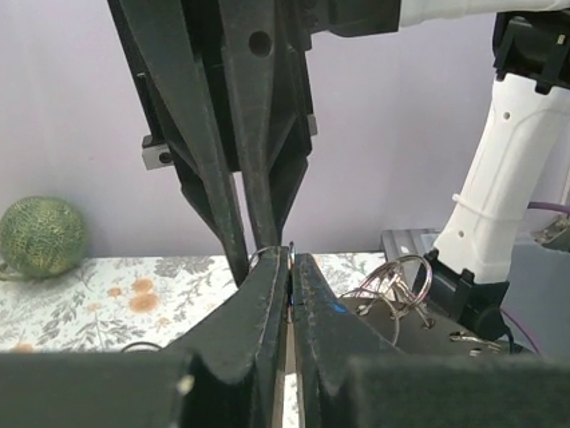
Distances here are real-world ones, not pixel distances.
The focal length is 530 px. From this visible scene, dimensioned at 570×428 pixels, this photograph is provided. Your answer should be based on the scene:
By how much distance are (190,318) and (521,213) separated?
1.404 ft

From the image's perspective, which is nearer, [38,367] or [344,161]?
[38,367]

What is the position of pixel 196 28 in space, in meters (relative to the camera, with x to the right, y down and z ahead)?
(-0.032, -0.068, 0.190)

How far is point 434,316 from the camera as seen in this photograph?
0.535m

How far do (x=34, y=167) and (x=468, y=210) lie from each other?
638 mm

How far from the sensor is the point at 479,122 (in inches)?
29.96

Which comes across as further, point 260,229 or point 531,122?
point 531,122

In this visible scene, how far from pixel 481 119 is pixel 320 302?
28.81 inches

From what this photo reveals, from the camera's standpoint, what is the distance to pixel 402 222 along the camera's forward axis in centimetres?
84.9

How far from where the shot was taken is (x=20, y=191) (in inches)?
32.33

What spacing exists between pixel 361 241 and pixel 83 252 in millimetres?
432

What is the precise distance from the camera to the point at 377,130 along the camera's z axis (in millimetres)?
769

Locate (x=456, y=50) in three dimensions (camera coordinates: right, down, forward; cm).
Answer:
(23.7, -22.5, 70.8)

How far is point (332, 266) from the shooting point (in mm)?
788

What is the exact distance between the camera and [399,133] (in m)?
0.772

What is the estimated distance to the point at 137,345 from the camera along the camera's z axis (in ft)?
2.161

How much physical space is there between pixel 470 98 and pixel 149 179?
49.1 centimetres

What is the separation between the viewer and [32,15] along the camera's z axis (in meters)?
0.690

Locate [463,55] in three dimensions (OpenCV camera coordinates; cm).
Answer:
(24.7, -21.9, 71.3)

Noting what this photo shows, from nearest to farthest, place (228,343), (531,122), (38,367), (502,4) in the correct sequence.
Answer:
1. (38,367)
2. (228,343)
3. (502,4)
4. (531,122)

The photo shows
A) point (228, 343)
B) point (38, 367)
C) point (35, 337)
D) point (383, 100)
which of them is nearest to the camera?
point (38, 367)

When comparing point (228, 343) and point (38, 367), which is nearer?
point (38, 367)

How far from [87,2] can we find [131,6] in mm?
584
